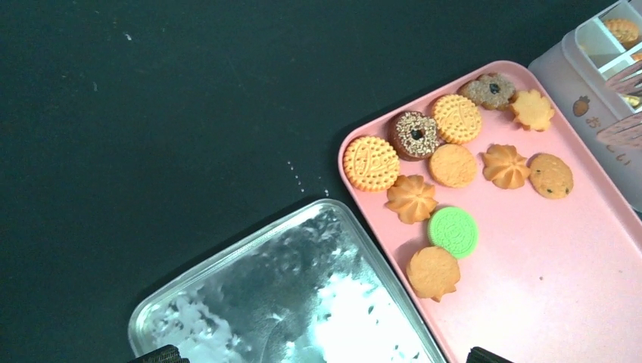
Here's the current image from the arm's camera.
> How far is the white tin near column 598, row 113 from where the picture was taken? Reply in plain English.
The white tin near column 598, row 113 appears at a camera distance of 11.7 inches.
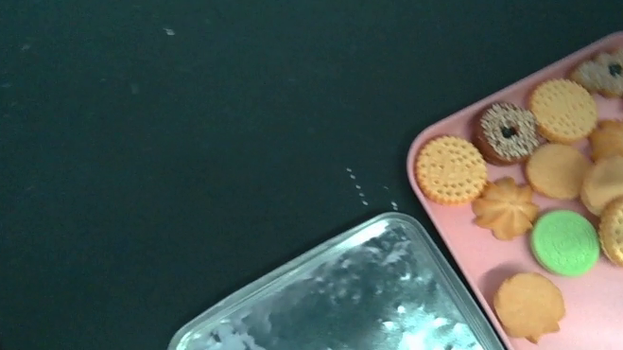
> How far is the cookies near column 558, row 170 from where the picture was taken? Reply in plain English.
The cookies near column 558, row 170 appears at a camera distance of 11.0 inches.
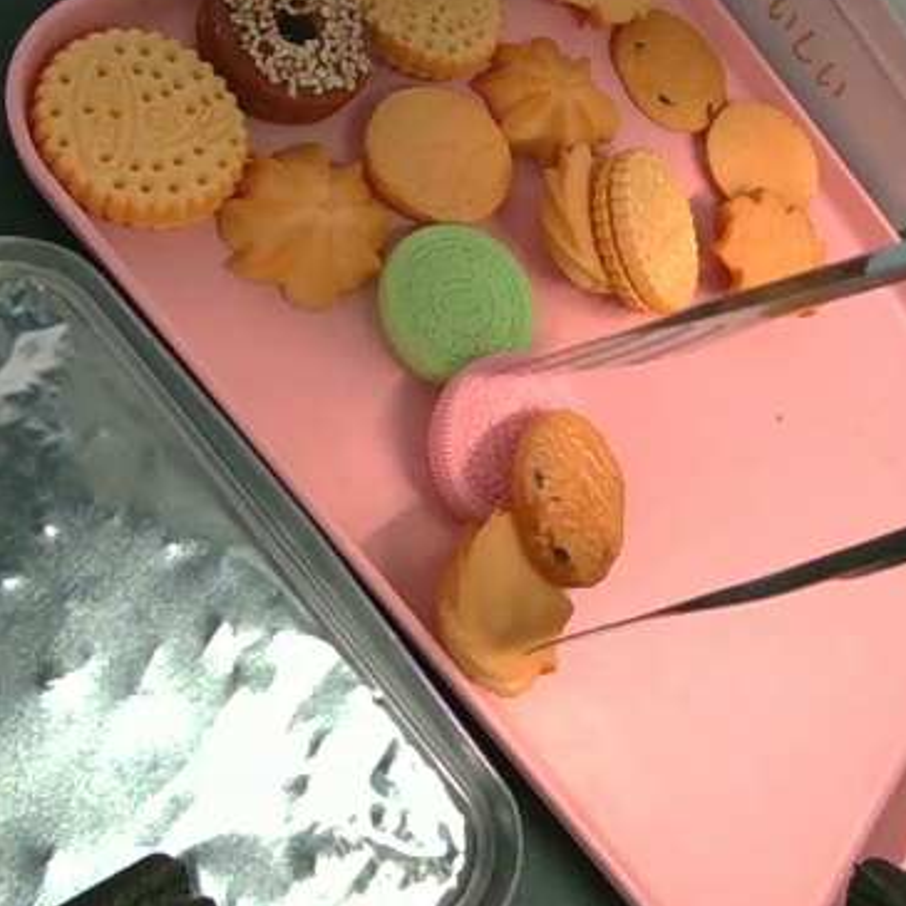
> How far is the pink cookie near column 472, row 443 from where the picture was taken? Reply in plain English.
The pink cookie near column 472, row 443 appears at a camera distance of 10.4 inches.
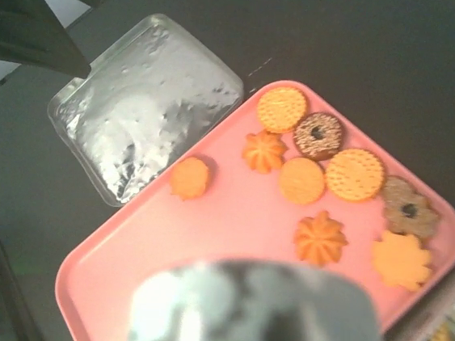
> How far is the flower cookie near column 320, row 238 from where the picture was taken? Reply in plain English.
The flower cookie near column 320, row 238 appears at a camera distance of 11.0 inches.
